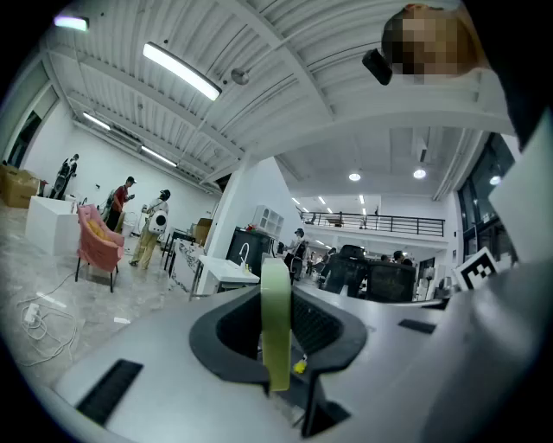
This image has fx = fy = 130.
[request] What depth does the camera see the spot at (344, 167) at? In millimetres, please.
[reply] 5870 mm.
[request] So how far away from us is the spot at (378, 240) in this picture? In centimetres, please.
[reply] 503.4 cm.
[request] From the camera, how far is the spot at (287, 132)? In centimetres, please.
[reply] 175.9 cm.
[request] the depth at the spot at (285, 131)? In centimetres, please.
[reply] 178.9 cm.
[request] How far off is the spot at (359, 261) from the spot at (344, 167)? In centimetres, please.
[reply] 605.0 cm.
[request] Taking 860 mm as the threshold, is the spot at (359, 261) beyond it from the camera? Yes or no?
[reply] Yes.
